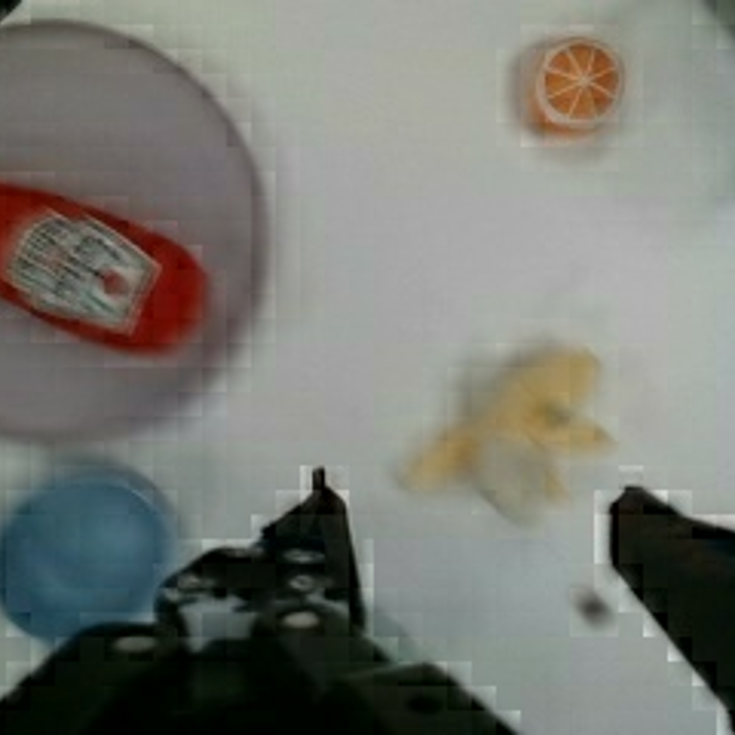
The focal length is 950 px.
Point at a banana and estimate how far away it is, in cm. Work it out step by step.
Position in the image: (519, 427)
Edge pixels: (485, 404), (568, 494)
Span in the image = √((568 − 485)² + (494 − 404)²) = 122 px
Actual span ≈ 7.6 cm
Distance from the camera = focal length × actual span / span in the image = 950 × 7.6 / 122 = 59.2 cm
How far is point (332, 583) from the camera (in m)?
0.123
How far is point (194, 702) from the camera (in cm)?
10.3
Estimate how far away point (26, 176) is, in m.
0.574
